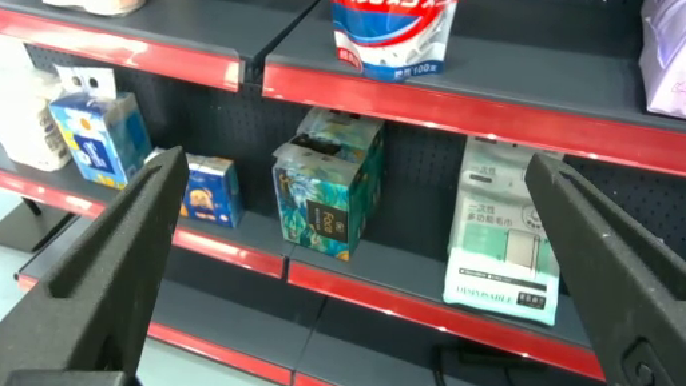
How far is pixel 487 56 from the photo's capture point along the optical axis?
52.7cm

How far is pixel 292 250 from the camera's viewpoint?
0.780 metres

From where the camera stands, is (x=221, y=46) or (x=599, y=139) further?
(x=221, y=46)

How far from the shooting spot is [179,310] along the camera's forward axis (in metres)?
1.037

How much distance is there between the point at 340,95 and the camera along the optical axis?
49.9 cm

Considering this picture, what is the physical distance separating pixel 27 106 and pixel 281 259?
0.558m

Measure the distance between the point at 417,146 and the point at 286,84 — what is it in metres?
0.412

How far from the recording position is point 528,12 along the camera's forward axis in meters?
0.622

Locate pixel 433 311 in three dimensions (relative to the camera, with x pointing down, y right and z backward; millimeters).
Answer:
(191, 146, -715)

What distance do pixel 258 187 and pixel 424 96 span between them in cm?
48.8

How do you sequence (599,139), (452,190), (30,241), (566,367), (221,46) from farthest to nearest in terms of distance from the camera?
(30,241) > (452,190) > (566,367) > (221,46) > (599,139)

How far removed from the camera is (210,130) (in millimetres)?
945

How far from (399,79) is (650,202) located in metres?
0.583

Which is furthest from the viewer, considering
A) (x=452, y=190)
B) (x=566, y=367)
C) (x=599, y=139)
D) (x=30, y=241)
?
(x=30, y=241)

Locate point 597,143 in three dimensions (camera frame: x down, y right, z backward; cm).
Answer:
(-4.9, 25.3, -44.6)

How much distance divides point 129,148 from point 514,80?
0.673 meters

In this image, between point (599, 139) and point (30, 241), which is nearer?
point (599, 139)

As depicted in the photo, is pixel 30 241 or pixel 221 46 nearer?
pixel 221 46

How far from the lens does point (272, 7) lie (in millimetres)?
617

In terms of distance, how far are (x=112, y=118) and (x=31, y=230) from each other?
0.796 m

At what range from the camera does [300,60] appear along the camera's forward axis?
507mm

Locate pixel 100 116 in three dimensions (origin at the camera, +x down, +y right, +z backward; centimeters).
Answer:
(-13.1, -41.7, -73.9)

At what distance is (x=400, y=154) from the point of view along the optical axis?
2.917 ft
